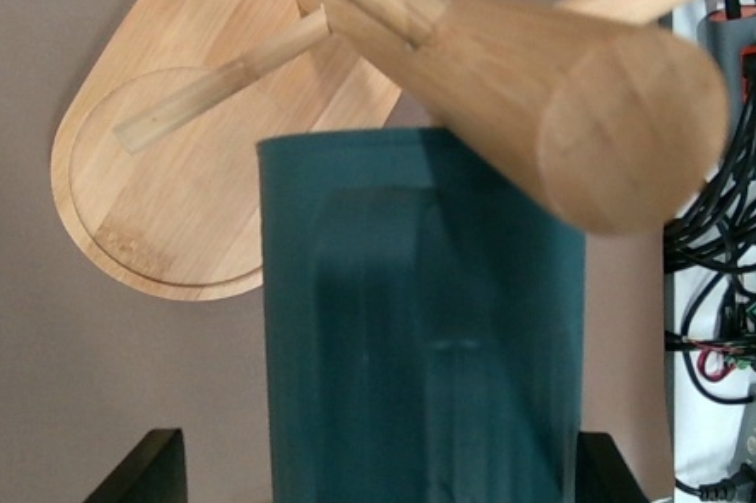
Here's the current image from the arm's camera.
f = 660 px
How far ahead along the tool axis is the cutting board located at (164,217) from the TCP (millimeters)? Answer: around 188 mm
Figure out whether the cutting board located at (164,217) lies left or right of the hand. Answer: left
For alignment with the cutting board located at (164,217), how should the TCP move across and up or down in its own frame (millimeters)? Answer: 125 mm to the left, 48 mm up
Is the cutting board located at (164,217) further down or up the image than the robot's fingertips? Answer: up
